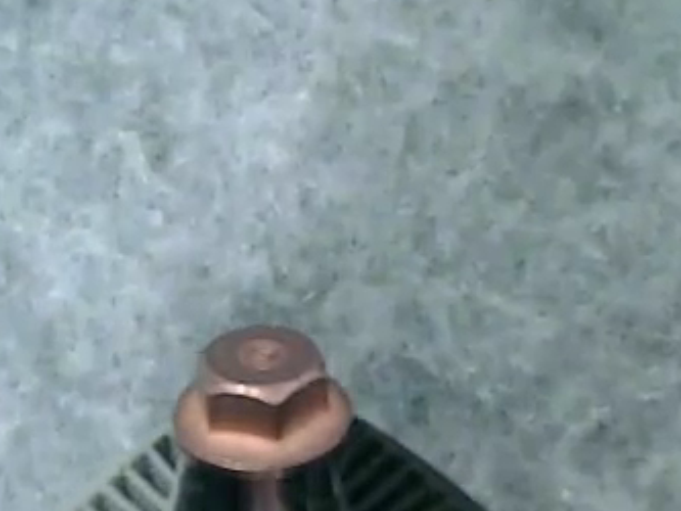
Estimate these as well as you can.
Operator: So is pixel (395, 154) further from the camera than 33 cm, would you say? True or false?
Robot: false
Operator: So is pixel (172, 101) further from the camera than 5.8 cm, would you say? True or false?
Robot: true
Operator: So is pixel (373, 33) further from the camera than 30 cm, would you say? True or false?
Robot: false
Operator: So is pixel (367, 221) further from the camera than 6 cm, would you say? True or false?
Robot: true
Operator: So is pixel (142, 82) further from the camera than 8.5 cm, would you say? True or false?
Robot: true
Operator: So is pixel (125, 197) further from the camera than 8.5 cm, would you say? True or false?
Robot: true
